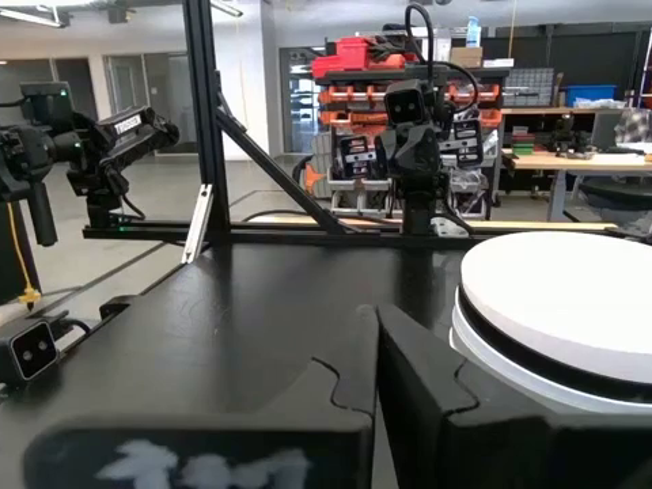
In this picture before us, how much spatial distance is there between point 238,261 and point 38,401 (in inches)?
14.11

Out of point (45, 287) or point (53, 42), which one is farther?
point (53, 42)

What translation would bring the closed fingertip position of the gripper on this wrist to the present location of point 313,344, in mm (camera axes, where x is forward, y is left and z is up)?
(349, 25, -84)

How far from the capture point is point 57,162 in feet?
2.332

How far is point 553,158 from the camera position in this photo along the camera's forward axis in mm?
2307

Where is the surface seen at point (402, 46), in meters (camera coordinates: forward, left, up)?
(2.201, -0.384, 0.990)

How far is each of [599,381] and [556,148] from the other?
2678 millimetres

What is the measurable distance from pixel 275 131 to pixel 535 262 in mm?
4839

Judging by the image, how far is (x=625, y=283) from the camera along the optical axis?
0.259m

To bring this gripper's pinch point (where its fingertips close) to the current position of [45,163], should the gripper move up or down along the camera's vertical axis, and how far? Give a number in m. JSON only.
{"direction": "up", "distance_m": 0.140}

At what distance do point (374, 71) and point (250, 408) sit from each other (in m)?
2.052

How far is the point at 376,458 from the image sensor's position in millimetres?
310

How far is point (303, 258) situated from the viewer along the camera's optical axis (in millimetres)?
707

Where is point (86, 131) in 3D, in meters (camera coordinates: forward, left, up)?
(0.756, 0.412, 0.195)

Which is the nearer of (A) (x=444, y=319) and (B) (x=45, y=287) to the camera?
(A) (x=444, y=319)

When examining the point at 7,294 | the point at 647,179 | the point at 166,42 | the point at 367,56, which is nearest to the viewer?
the point at 367,56

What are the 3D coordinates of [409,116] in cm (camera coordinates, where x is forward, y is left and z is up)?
(58.9, -11.2, 17.2)

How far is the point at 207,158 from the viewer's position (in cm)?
76.1

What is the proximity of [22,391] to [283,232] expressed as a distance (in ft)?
1.560

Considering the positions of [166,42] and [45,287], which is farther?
[166,42]

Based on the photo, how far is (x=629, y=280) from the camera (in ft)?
0.862

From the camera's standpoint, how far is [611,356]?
0.670 feet

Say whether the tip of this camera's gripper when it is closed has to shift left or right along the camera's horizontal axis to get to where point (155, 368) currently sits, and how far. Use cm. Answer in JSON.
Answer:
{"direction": "left", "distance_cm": 17.6}

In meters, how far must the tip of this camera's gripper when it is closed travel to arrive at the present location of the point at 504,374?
0.172

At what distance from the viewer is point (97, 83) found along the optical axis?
188.13 inches

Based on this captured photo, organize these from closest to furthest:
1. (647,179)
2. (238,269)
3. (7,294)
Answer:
(238,269), (7,294), (647,179)

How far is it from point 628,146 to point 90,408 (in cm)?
306.0
